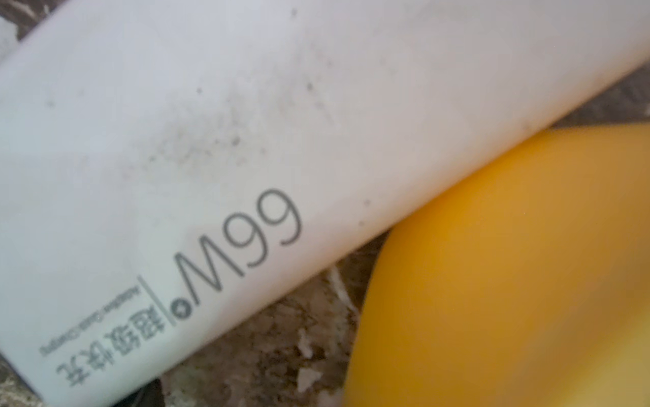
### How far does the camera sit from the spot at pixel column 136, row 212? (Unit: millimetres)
approximately 56 millimetres

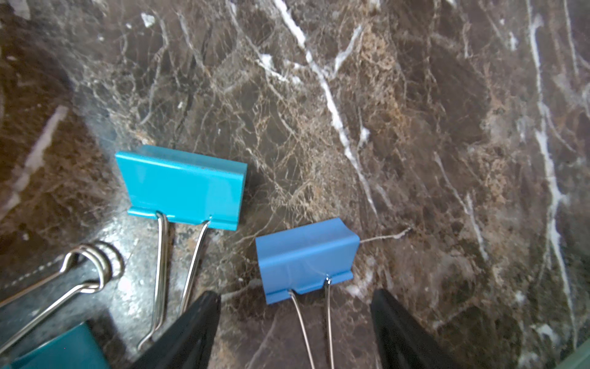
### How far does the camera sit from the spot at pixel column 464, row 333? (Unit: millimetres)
approximately 143 millimetres

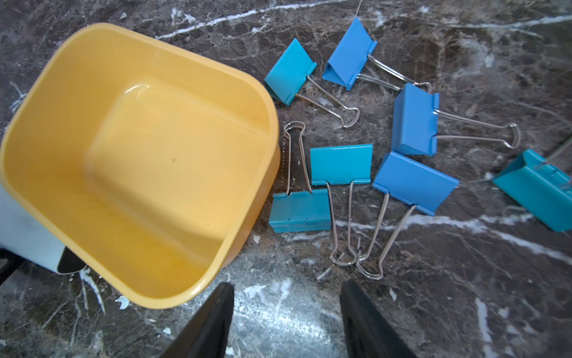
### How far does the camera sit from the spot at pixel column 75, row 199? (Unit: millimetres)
approximately 202 millimetres

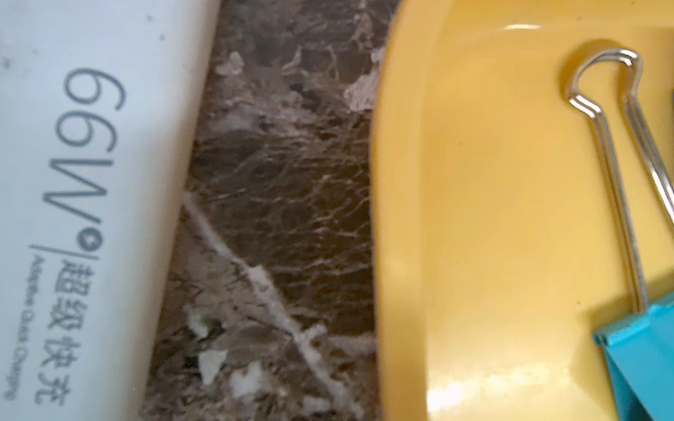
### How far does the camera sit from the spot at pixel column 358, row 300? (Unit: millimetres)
approximately 134 millimetres

